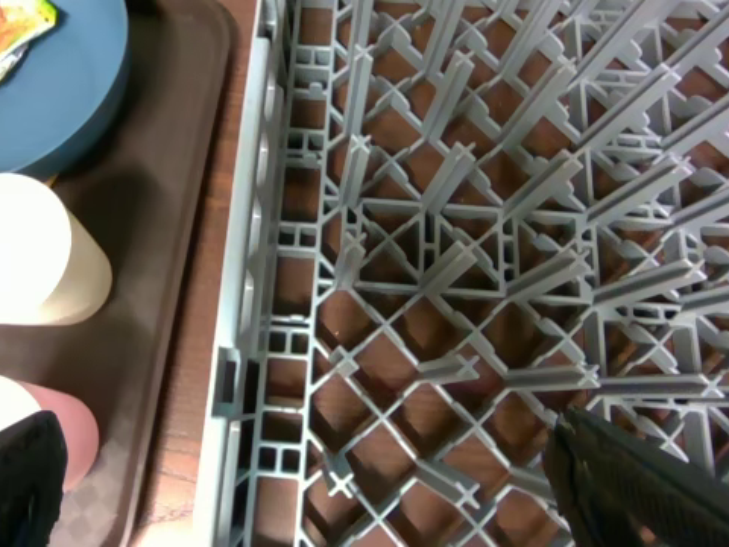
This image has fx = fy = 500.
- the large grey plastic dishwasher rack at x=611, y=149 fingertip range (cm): 33.2
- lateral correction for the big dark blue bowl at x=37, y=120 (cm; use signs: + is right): -18.5
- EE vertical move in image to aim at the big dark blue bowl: up
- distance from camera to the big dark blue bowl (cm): 34.4
